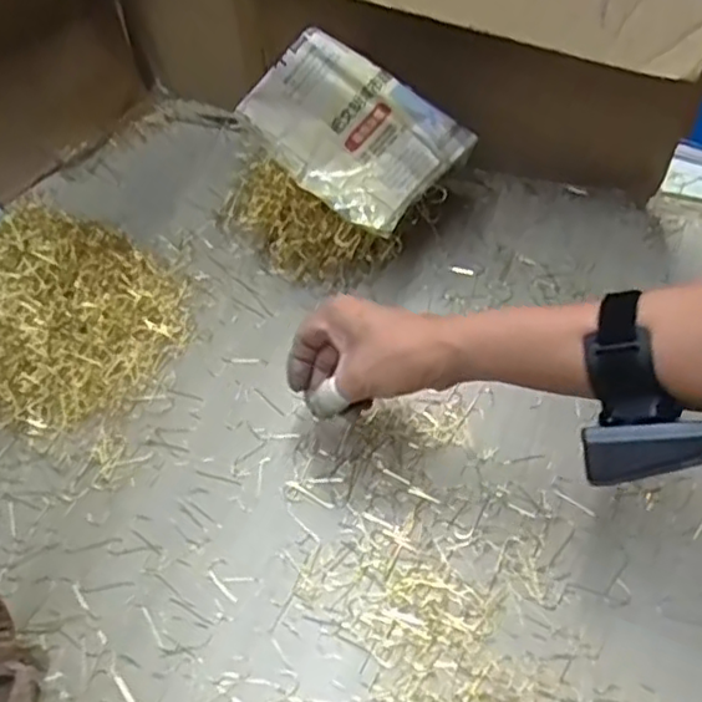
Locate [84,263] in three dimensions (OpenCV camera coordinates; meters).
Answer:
(-0.220, -0.072, 0.621)

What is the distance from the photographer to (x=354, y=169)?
0.58 m

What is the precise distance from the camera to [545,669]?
458 mm

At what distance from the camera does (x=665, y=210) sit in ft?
2.25

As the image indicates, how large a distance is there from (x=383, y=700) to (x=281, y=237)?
368 millimetres

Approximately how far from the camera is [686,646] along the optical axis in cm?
46.2

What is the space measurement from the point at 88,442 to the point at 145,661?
169 mm

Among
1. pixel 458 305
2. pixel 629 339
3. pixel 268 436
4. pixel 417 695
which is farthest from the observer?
pixel 458 305

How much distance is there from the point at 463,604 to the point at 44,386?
0.35 meters

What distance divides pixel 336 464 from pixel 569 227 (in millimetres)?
312

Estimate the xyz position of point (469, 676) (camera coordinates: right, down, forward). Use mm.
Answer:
(72, 198, 458)

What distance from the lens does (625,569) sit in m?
0.49

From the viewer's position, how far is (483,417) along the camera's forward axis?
0.56 m

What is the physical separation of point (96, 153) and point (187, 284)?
0.22 m

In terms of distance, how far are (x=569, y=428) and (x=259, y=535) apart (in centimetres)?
23.4

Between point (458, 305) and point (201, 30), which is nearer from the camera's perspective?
point (458, 305)

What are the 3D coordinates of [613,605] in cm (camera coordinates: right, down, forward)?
(16.6, 16.2, 47.8)

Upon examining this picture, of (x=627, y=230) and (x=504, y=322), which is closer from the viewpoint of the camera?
(x=504, y=322)

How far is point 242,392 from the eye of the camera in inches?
23.06

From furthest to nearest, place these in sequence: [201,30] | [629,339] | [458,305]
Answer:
[201,30], [458,305], [629,339]

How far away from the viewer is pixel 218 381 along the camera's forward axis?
59.2 cm

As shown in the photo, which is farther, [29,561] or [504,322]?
[29,561]

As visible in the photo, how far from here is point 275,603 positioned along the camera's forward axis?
1.610ft
